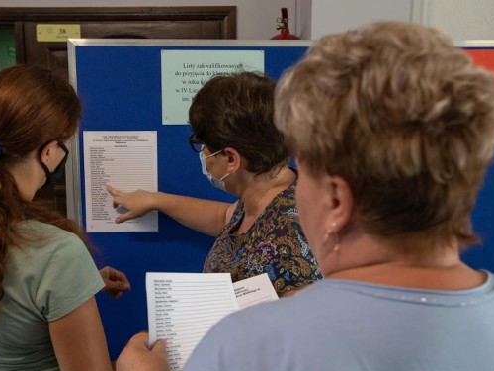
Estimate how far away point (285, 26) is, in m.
2.72
